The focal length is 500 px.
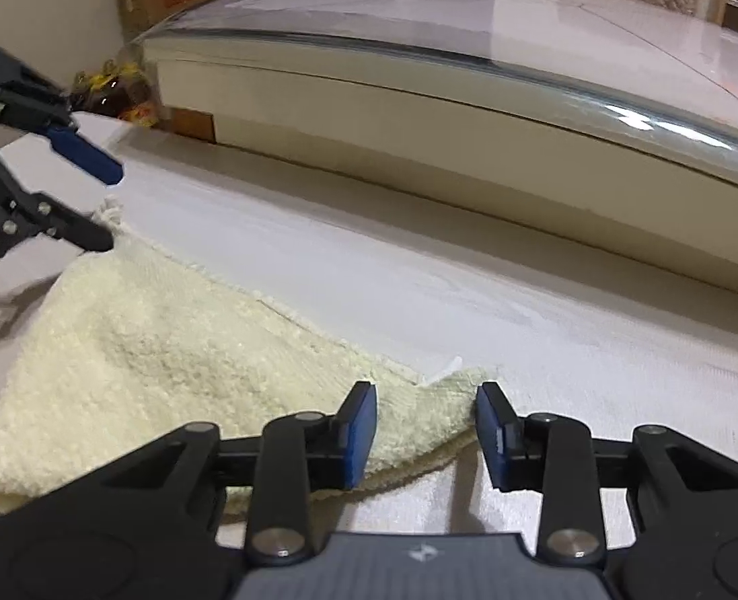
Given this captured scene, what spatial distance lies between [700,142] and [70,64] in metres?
2.28

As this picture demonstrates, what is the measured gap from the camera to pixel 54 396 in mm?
161

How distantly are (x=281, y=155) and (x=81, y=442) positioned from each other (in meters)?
0.26

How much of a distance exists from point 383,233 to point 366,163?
0.06m

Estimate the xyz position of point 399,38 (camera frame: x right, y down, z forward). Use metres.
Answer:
(0.015, -0.158, 0.273)

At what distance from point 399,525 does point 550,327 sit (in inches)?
4.58

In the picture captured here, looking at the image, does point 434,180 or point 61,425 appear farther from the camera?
point 434,180

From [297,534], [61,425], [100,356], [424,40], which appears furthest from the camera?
[424,40]

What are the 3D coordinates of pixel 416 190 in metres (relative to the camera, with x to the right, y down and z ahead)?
(0.029, -0.068, 0.305)

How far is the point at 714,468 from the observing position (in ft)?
0.21

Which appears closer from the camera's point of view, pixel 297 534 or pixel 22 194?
pixel 297 534

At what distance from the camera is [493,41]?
27.7 cm

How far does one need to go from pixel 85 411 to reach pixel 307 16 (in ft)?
1.02

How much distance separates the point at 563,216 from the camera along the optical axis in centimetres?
26.1

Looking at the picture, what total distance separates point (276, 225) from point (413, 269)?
8.7 cm

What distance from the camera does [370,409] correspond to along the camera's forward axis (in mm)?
124

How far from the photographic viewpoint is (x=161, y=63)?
33.9 centimetres

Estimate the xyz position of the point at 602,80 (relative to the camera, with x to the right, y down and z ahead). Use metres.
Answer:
(0.120, -0.116, 0.224)

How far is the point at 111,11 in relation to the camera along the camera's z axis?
68.06 inches

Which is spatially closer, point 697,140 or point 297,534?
point 297,534

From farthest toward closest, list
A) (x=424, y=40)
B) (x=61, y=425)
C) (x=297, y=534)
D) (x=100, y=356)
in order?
(x=424, y=40) → (x=100, y=356) → (x=61, y=425) → (x=297, y=534)

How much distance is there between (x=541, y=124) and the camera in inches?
8.89

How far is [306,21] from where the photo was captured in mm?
319
